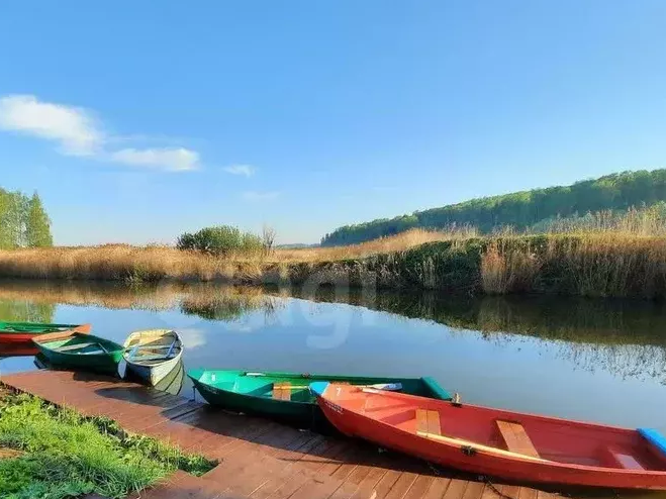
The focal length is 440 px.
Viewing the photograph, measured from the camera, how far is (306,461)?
4978mm

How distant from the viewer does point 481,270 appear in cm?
2020

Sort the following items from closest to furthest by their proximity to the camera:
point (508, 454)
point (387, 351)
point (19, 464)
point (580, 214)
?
point (19, 464) → point (508, 454) → point (387, 351) → point (580, 214)

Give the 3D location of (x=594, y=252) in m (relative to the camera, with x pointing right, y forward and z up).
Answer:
(9.73, 18.51, -0.29)

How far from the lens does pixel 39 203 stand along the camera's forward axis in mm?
46964

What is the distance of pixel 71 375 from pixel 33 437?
164 inches

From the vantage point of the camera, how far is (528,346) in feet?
39.1

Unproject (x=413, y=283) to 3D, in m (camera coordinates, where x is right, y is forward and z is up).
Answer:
(3.84, 22.68, -1.85)

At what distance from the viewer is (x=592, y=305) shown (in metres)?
17.1

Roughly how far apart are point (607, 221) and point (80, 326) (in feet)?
64.7

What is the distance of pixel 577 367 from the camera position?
10189 millimetres

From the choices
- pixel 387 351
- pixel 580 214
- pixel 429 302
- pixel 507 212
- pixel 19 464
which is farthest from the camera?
pixel 507 212

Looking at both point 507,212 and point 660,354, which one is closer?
point 660,354

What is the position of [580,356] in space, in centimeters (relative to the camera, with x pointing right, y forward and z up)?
(569, 1107, -260)

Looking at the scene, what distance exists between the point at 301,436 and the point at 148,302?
15862 mm

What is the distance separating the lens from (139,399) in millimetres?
6827

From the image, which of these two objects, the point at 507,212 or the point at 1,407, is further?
the point at 507,212

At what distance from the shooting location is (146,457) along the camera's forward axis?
4391mm

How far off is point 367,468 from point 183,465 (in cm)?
209

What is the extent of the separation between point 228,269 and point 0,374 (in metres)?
18.6

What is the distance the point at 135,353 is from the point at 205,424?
404 cm

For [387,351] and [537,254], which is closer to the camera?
[387,351]

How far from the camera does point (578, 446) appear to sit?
5520 mm
